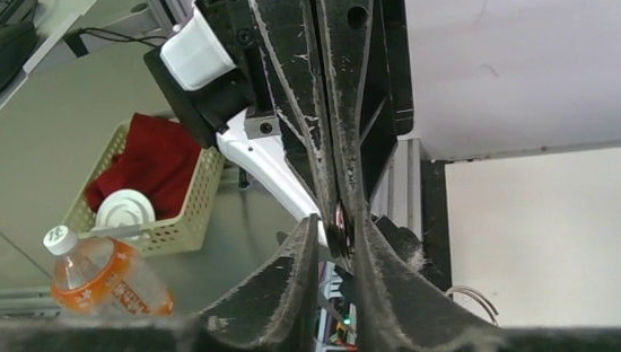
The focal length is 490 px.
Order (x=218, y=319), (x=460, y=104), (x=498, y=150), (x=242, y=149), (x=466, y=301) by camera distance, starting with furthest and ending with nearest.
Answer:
1. (x=498, y=150)
2. (x=460, y=104)
3. (x=466, y=301)
4. (x=242, y=149)
5. (x=218, y=319)

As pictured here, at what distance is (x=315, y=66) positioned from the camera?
17.0 centimetres

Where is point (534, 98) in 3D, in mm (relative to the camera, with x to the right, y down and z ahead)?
(337, -116, 709)

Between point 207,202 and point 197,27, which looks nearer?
point 197,27

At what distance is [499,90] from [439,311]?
69.8 centimetres

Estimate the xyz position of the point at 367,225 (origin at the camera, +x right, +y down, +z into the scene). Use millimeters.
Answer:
(16, 14, 135)

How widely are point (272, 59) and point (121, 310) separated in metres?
0.519

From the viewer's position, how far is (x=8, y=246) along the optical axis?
1.542 meters

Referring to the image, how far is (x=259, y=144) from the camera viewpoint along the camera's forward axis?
53.4 centimetres

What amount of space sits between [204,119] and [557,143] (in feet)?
1.829

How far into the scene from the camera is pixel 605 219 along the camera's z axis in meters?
0.600

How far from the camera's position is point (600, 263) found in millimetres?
560

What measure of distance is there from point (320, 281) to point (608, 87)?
0.497 metres

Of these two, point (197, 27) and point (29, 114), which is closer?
point (197, 27)

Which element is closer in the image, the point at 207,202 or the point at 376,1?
the point at 376,1

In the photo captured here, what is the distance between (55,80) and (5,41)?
0.656m

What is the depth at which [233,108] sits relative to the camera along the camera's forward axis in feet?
1.791

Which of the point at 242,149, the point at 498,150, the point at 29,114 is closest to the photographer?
the point at 242,149

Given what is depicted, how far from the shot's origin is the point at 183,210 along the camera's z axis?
28.37 inches

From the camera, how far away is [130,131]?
2.908ft

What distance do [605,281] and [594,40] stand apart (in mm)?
321

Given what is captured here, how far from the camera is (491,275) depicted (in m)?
0.592

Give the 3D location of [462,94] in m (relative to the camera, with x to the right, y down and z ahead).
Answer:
(0.230, -0.124, 0.723)
